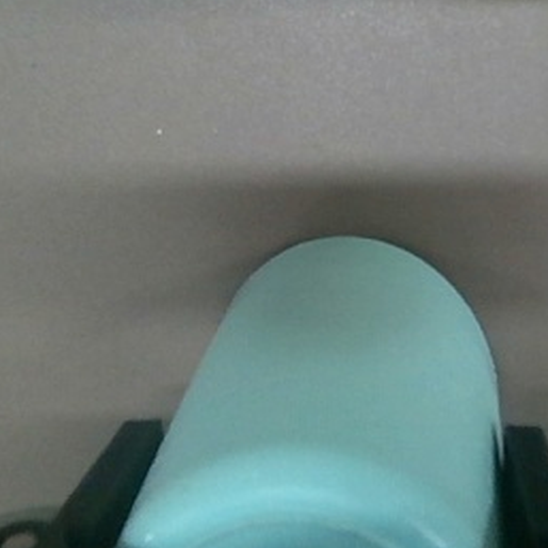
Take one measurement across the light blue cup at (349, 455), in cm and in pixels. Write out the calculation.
Physical span ≈ 5.6 cm
Edges: (158, 455), (497, 455)
Apparent span = 497 - 158 = 339 px
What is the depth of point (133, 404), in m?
0.191
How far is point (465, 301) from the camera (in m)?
0.186
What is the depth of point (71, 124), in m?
0.185
